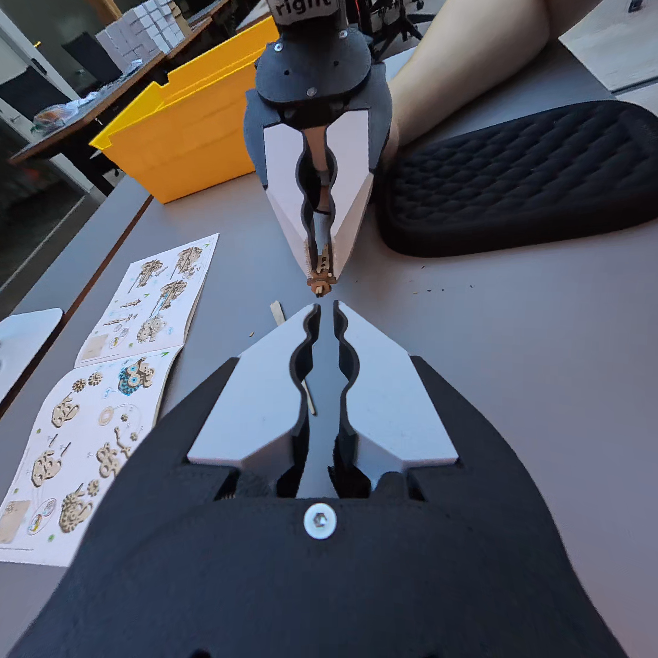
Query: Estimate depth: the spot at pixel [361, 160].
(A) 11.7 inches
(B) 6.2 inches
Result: B
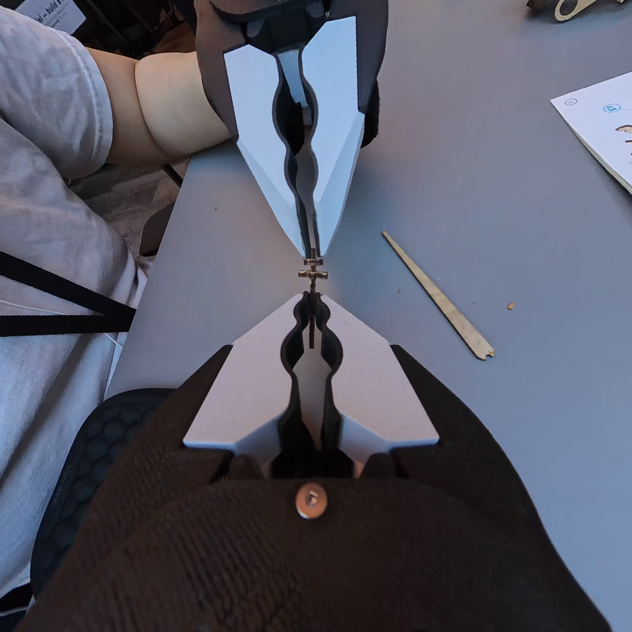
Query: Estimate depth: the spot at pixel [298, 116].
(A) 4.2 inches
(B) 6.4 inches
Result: B
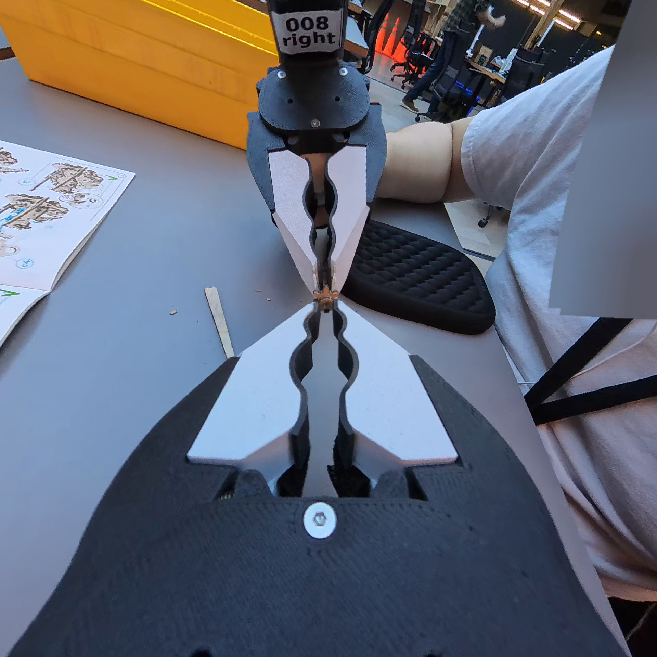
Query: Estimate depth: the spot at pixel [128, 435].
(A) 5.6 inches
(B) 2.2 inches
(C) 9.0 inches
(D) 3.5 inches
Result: A
